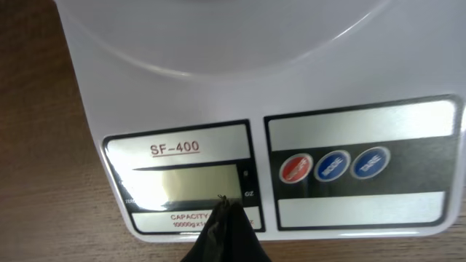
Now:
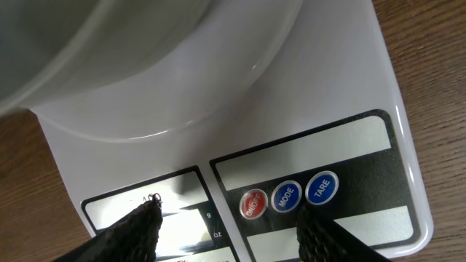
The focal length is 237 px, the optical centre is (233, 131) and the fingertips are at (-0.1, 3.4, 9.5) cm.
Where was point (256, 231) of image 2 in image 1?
[290, 196]
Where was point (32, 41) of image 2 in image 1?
out of view
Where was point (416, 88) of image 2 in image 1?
out of view
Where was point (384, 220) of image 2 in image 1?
[418, 202]
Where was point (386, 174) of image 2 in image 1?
[438, 160]
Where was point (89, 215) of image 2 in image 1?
[109, 154]
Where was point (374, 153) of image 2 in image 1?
[434, 137]
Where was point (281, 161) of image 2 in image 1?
[338, 129]
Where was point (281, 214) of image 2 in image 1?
[321, 182]
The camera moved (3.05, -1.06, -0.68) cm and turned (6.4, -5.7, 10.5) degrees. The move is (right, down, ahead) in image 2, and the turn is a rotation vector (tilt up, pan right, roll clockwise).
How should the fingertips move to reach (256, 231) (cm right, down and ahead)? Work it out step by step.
In image 1: (290, 196)
Lens distortion: small
Corrected for the turn = (290, 196) rotated by (-6.4, 5.7, -10.5) degrees = (332, 213)
Parallax in x = 332 - 256 = 76 px
Pixels from centre = 332 - 233 = 99 px
Depth = (focal length × move right - pixels from centre × move ahead) / parallax = (237 × 3.05 - 99 × (-0.68)) / 76 = (722.85 - (-67.32)) / 76 = 790.17 / 76 = 10.4 cm
Right of the camera = (x - centre x) × depth / focal length = (256 - 233) × 10.4 / 237 = 1.0 cm
Down from the camera = (y - centre y) × depth / focal length = (231 - 131) × 10.4 / 237 = 4.4 cm
From the fingertips = (right, down, depth) - fingertips = (1.0, 4.4, 10.4) - (-0.1, 3.4, 9.5) = (1.1, 1.0, 0.9) cm
If I closed now, would that point be between the fingertips? maybe
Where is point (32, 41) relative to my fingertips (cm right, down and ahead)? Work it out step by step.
In image 1: out of view, so can't triangulate
Depth by eye ≈ 8.5 cm
Right of the camera = (x - centre x) × depth / focal length = (32 - 233) × 8.5 / 237 = -7.2 cm
Down from the camera = (y - centre y) × depth / focal length = (41 - 131) × 8.5 / 237 = -3.2 cm
From the fingertips = (right, down, depth) - fingertips = (-7.2, -3.2, 8.5) - (-0.1, 3.4, 9.5) = (-7.1, -6.6, -1.0) cm
If I closed now, would that point be between the fingertips? no
